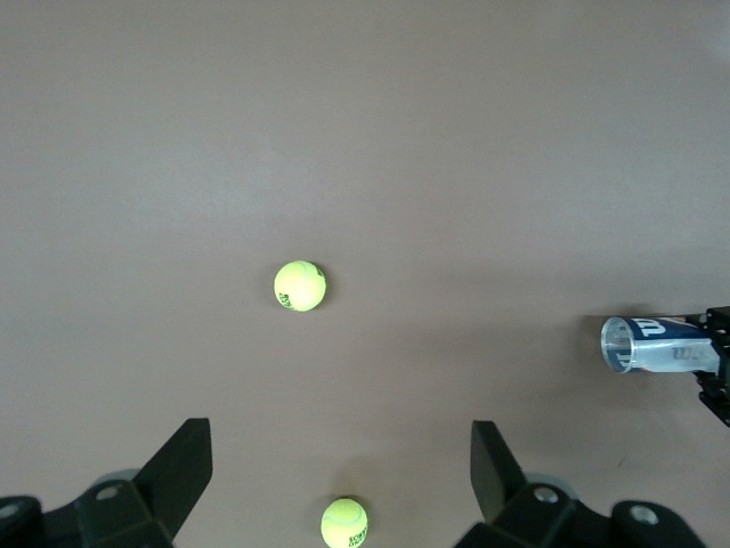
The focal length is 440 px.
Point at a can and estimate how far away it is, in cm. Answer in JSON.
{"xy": [655, 345], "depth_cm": 51.8}
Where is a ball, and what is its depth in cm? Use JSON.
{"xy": [300, 285], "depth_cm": 58.0}
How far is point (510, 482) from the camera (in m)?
0.115
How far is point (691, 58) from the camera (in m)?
0.594
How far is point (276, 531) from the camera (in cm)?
67.8
